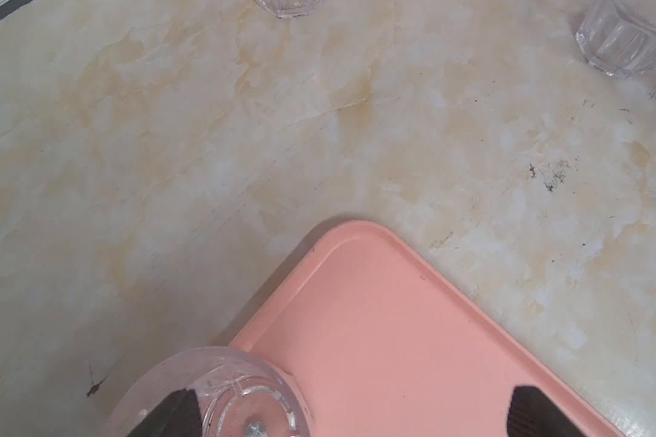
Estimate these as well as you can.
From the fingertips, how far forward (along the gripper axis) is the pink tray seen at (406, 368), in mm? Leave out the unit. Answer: 109
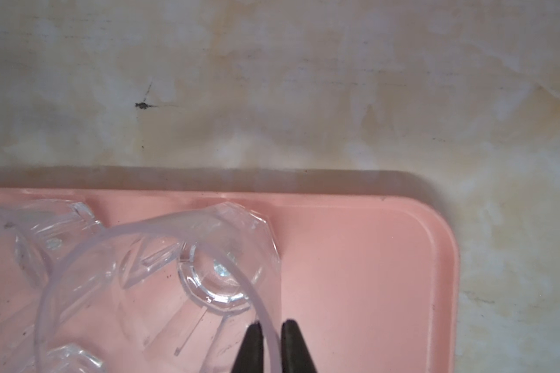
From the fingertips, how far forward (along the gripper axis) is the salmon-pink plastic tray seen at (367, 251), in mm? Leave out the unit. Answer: 73
